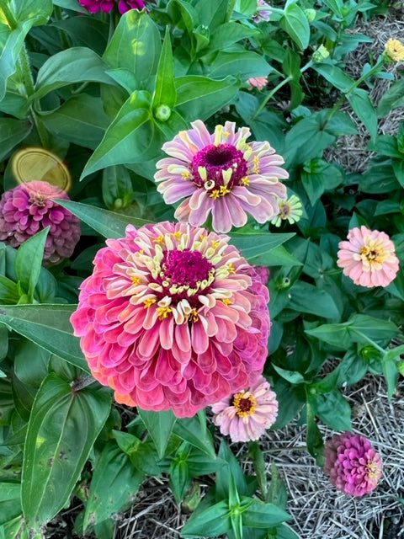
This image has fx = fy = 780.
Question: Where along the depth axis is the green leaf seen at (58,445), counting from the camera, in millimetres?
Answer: 341

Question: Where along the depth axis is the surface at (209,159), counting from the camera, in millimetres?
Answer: 357

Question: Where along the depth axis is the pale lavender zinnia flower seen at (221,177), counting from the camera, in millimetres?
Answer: 348

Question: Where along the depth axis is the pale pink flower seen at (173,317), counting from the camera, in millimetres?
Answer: 288

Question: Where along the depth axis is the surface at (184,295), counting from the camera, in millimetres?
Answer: 290

